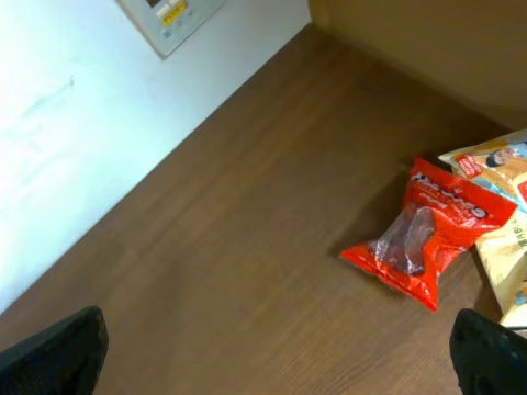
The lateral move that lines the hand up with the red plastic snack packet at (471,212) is 19.4 centimetres to the right.
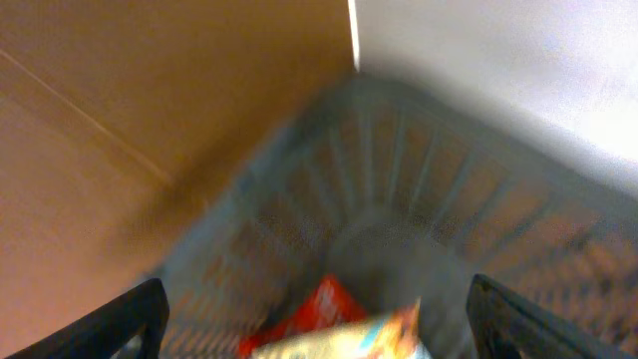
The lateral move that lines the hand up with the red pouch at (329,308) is 1.4 centimetres to the right.
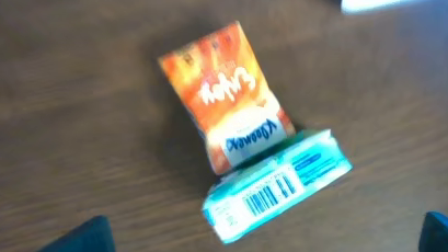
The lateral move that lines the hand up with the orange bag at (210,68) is 3.3 centimetres to the left.
